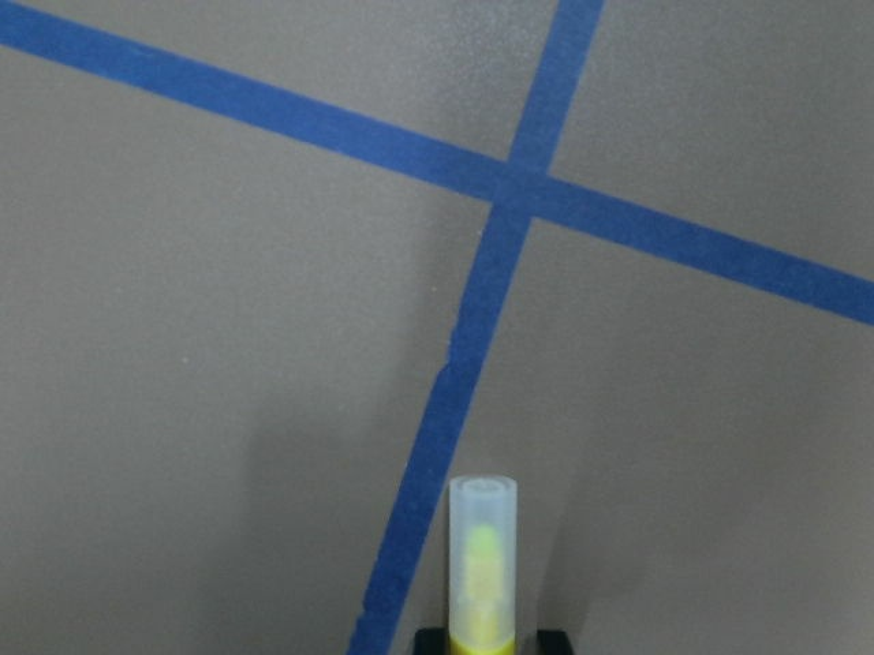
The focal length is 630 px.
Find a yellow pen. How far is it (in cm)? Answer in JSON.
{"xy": [481, 560], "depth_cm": 14.8}
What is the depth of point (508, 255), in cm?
15.1
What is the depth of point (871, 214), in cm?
15.1
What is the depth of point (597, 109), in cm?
14.8
